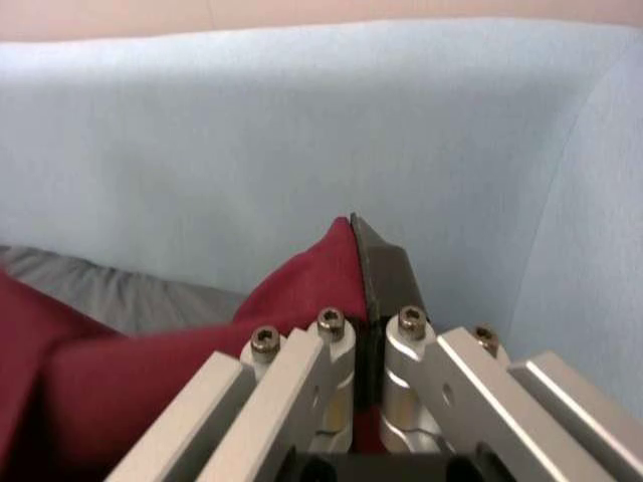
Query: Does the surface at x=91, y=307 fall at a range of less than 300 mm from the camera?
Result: No.
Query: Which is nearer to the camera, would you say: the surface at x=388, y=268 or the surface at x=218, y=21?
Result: The surface at x=388, y=268.
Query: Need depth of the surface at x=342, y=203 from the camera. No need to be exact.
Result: 588 mm.
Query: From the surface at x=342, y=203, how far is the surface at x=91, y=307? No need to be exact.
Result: 641 mm.
